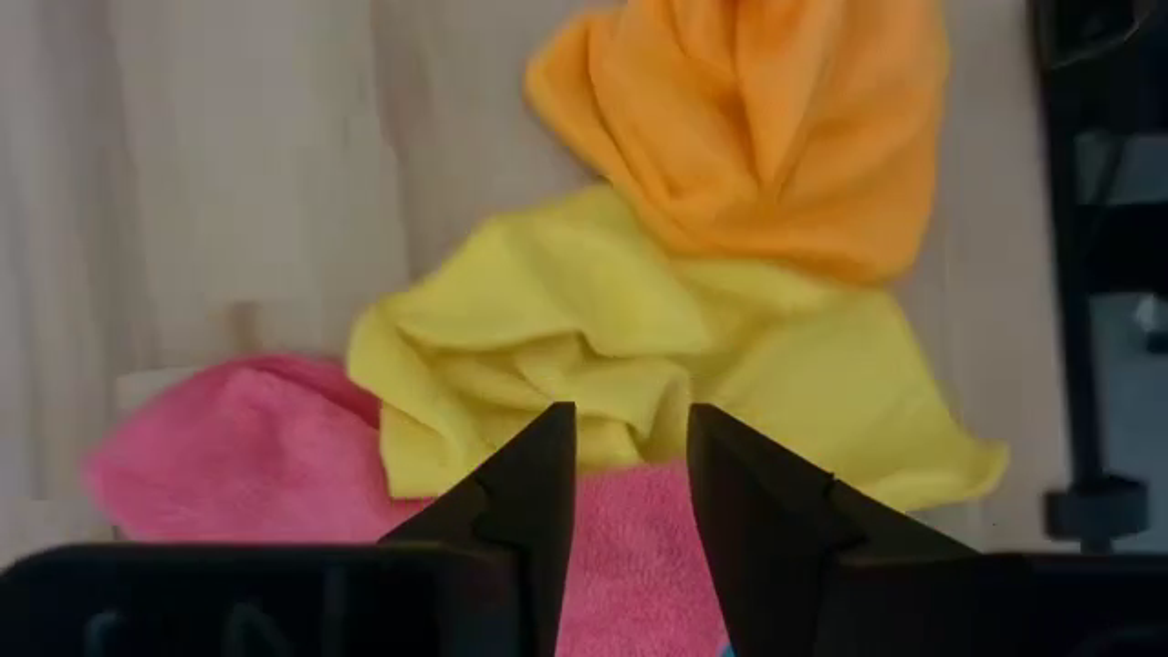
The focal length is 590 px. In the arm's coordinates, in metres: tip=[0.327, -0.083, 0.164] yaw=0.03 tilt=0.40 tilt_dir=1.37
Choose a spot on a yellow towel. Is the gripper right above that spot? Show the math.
Yellow towel: at (550, 347)
Spot straight below the gripper: (575, 390)
Error right in the image ≈ -0.012 m
Error up in the image ≈ 0.020 m
Image right, in the arm's axes = (cos(yaw), sin(yaw)) = (cos(0.03), sin(0.03)) = (1.000, 0.030)
Image up, in the arm's axes = (-sin(yaw), cos(yaw)) = (-0.030, 1.000)
Move = error right · image right + error up · image up = -0.012 · (1.000, 0.030) + 0.020 · (-0.030, 1.000) = (-0.013, 0.020) m
New position = tip + move = (0.327, -0.083) + (-0.013, 0.020) = (0.314, -0.063) m
Length of the move = √((-0.013)² + 0.020²) = 0.024 m
Lined up (within 0.02 m)? 0.024 ≥ 0.02, so no
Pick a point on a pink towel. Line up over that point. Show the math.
Pink towel: at (621, 550)
Spot straight below the gripper: (575, 390)
Error right in the image ≈ 0.013 m
Error up in the image ≈ -0.057 m
Image right, in the arm's axes = (cos(yaw), sin(yaw)) = (cos(0.03), sin(0.03)) = (1.000, 0.030)
Image up, in the arm's axes = (-sin(yaw), cos(yaw)) = (-0.030, 1.000)
Move = error right · image right + error up · image up = 0.013 · (1.000, 0.030) + (-0.057) · (-0.030, 1.000) = (0.015, -0.057) m
New position = tip + move = (0.327, -0.083) + (0.015, -0.057) = (0.342, -0.140) m
Length of the move = √(0.015² + (-0.057)²) = 0.059 m
Already lined up (within 0.02 m)? 0.059 ≥ 0.02, so no
